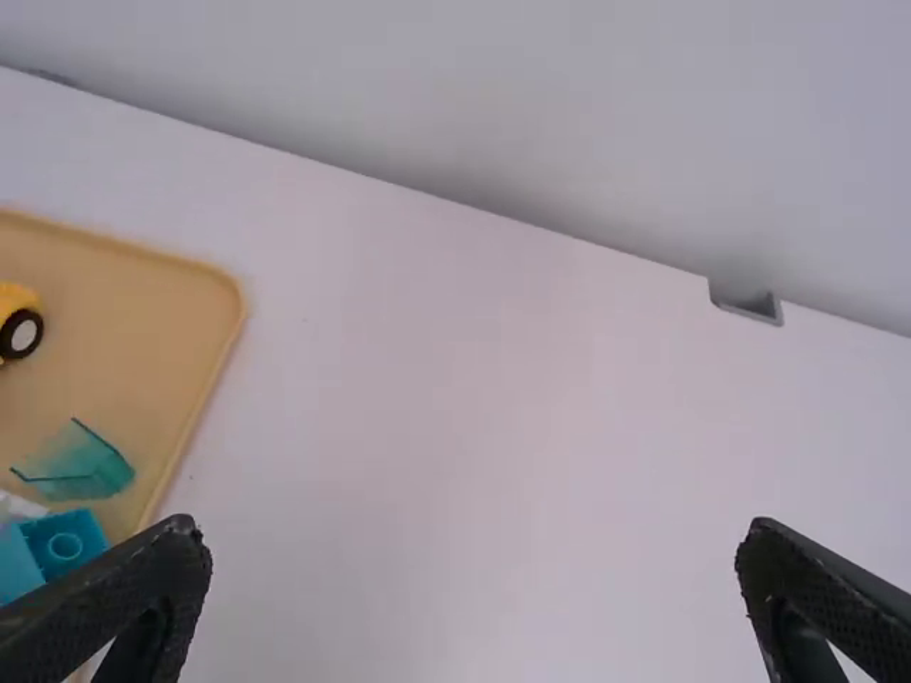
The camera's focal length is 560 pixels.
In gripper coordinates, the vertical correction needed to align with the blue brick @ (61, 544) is 11.3 centimeters down.
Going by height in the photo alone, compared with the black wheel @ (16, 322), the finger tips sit lower.
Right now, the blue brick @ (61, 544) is 24.0 centimeters from the gripper tips.
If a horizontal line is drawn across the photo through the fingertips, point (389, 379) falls above it.
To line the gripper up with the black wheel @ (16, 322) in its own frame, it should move 23.6 centimeters to the left and 4.2 centimeters down.
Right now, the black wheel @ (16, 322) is 30.8 centimeters from the gripper tips.
